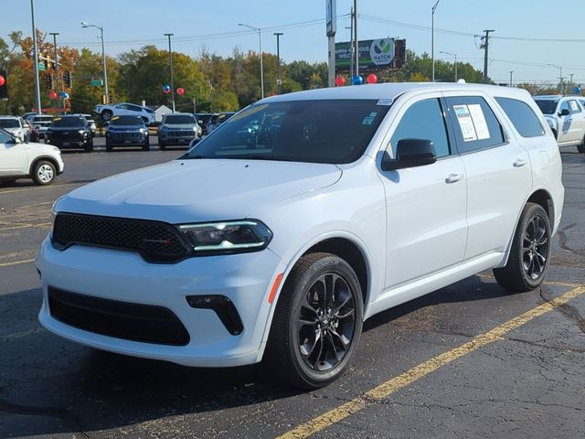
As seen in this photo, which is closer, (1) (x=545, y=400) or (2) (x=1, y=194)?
(1) (x=545, y=400)

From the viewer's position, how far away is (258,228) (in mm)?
3676

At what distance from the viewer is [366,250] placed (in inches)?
170

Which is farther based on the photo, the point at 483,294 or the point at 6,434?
the point at 483,294

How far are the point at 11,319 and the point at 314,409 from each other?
2.99 meters

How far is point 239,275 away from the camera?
358 centimetres

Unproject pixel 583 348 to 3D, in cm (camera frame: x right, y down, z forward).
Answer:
(204, 91, 484)

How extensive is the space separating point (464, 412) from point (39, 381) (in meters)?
2.57

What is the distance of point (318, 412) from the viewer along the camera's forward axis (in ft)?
12.5

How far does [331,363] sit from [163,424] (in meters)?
1.08

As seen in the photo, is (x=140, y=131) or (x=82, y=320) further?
(x=140, y=131)

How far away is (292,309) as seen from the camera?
12.5ft

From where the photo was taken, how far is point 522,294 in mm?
6336

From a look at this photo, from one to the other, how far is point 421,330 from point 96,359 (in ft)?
7.88

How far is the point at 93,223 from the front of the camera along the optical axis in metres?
3.90

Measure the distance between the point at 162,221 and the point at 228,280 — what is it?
476 millimetres

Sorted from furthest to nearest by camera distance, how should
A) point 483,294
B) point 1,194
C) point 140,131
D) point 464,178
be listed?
point 140,131 > point 1,194 > point 483,294 > point 464,178

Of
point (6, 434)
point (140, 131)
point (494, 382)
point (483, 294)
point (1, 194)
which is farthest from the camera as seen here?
point (140, 131)

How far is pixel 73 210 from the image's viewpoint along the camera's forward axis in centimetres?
401

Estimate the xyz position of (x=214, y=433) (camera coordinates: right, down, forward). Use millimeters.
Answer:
(-404, 1107, 3561)

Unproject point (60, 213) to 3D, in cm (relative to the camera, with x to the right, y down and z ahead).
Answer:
(-139, -4, 413)

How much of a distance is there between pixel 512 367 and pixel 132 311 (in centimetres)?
248

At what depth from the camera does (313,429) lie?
3.60 metres
